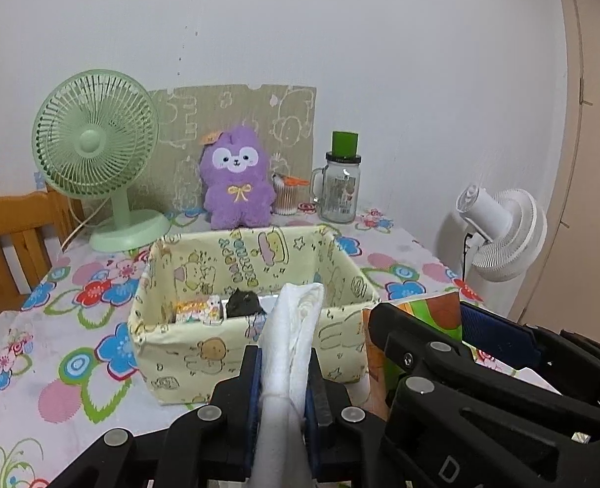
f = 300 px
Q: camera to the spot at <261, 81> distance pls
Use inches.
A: Somewhere near 23.6in.
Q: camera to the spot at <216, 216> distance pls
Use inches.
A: Somewhere near 22.2in.
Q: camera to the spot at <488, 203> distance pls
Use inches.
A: Somewhere near 27.2in.
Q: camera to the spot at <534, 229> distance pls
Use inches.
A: Somewhere near 24.4in.
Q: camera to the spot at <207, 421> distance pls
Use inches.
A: Somewhere near 2.5in.
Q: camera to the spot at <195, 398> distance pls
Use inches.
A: Somewhere near 8.9in.
